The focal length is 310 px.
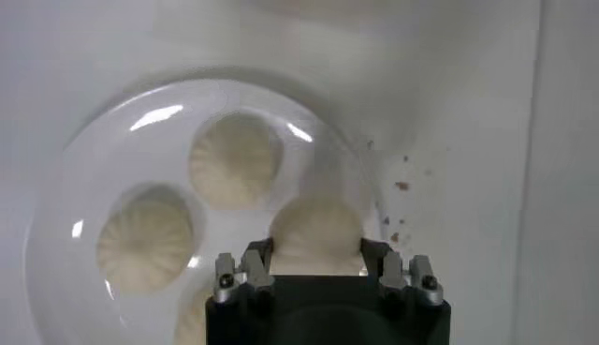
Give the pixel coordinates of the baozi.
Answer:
(315,230)

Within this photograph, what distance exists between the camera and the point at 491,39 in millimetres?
347

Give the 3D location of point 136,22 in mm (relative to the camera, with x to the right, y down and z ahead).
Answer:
(-162, -146, 295)

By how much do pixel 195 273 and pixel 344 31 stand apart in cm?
29.0

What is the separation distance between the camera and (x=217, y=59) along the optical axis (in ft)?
1.003

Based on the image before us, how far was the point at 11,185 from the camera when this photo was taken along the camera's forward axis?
0.912 ft

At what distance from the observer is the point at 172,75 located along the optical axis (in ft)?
0.983

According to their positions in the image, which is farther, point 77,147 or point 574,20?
point 574,20

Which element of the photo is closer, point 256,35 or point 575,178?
point 256,35

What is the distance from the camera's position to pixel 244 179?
0.282 m

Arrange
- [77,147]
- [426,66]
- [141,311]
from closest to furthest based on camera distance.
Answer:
[77,147]
[141,311]
[426,66]

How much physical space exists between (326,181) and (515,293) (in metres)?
0.259

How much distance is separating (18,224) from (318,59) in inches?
12.81

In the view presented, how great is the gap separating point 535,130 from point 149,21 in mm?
434

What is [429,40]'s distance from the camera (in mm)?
337

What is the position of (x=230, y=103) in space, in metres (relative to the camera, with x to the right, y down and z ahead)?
(-0.067, -0.065, 0.285)

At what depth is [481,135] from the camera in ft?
1.132

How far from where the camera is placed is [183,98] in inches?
10.91
